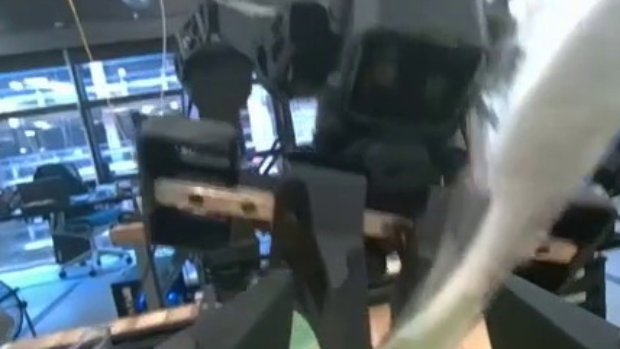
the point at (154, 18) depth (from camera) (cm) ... 414.2
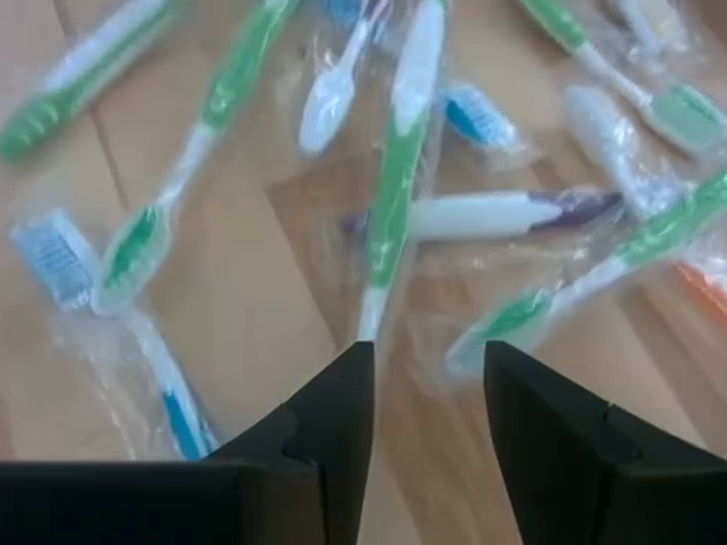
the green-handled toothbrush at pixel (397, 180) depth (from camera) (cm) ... 15.6
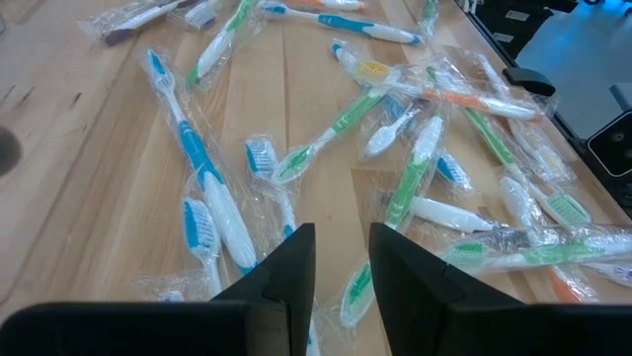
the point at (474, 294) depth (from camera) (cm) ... 6.1
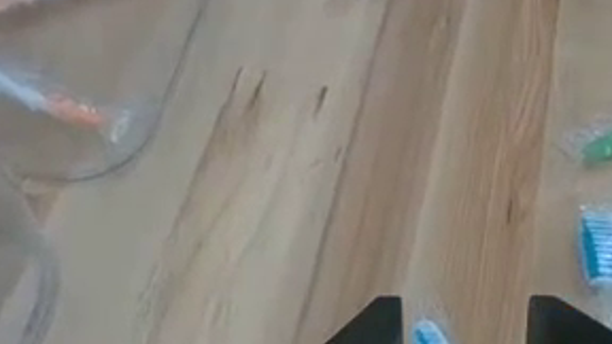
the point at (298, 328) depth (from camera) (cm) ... 23.7
